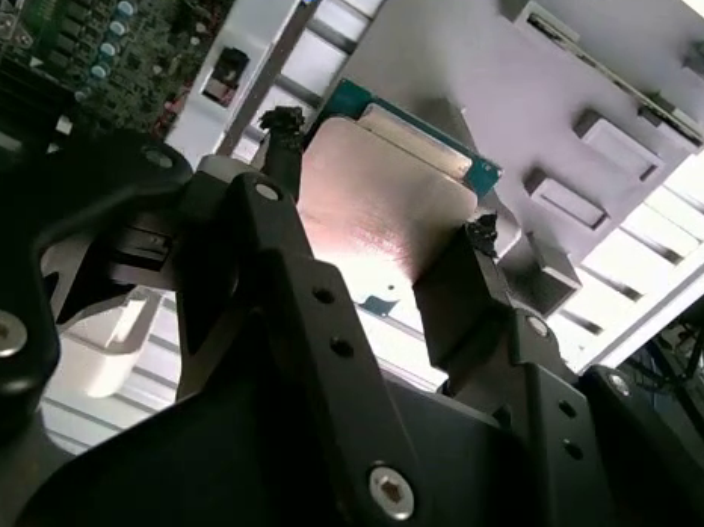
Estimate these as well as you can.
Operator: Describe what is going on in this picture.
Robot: A black two-fingered gripper is holding a flat metal-topped piece with a green edge that looks like a computer processor. Behind it are pale surfaces with slots and raised blocks. Part of a green circuit board is in the upper left corner.
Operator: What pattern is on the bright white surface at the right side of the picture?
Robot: It has a row of parallel slots that make it look striped.
Operator: How far are pixel (293, 65) and the cpu @ (375, 213) from each other in centimetres? Round it.
Robot: roughly 25 centimeters
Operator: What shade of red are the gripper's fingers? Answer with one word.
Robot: Black
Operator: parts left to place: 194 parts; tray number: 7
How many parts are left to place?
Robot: There are 194 parts left to place.
